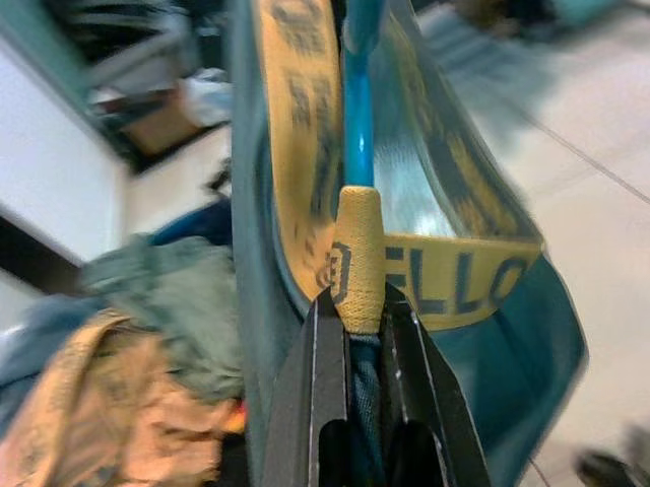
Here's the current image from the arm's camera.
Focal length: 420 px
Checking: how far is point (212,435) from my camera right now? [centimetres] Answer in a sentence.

The camera sees point (212,435) at a depth of 33.6 centimetres.

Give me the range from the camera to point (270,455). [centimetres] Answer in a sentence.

The camera sees point (270,455) at a depth of 6.6 centimetres.

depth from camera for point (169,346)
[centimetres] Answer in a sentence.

The camera is separated from point (169,346) by 40.6 centimetres.

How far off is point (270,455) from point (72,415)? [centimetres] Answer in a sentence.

Taking depth into account, point (72,415) and point (270,455) are 34.9 centimetres apart.

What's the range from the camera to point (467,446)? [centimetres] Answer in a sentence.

In camera coordinates, point (467,446) has a depth of 6.4 centimetres.

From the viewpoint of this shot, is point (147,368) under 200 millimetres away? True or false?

False

